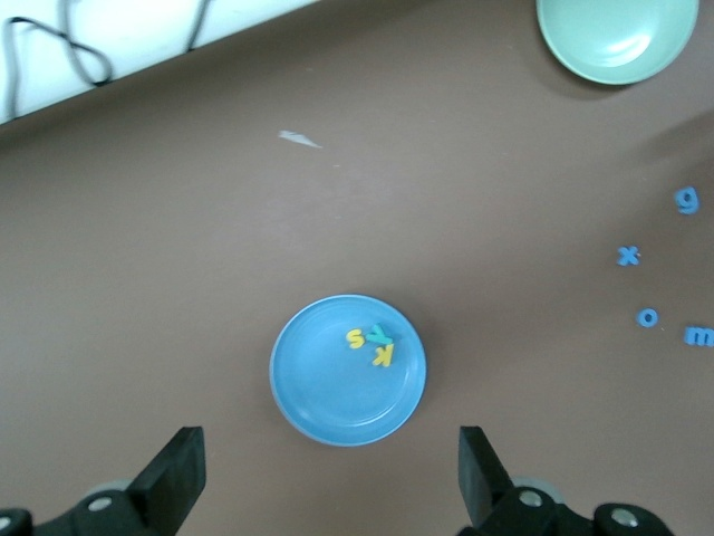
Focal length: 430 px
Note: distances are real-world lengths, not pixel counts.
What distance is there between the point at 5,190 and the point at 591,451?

85.3 cm

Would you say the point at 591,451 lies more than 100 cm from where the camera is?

nope

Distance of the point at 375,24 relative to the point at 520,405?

53.9 cm

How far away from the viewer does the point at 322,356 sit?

56.6 cm

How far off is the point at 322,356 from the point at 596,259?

38.6 cm

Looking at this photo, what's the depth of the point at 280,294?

56.8 cm

